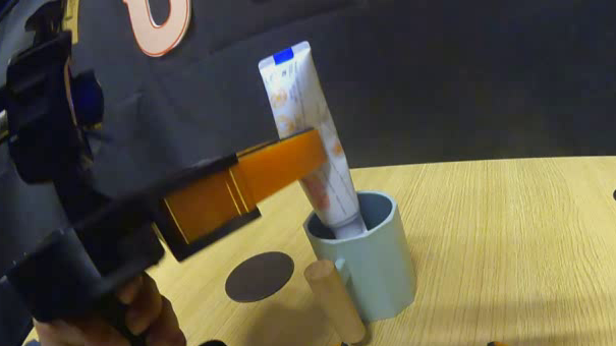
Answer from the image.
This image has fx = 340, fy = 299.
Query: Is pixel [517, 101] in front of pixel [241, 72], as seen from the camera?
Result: yep
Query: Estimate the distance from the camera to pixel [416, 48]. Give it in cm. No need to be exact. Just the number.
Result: 42
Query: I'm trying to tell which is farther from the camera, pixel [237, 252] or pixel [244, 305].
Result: pixel [237, 252]
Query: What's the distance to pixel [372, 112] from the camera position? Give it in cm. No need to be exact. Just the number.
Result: 52
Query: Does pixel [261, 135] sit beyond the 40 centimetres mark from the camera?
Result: yep
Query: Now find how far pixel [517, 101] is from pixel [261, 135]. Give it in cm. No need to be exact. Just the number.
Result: 47
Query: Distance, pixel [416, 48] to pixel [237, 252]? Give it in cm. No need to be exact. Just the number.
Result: 42
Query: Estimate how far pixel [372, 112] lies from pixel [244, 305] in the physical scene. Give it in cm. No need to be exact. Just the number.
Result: 37
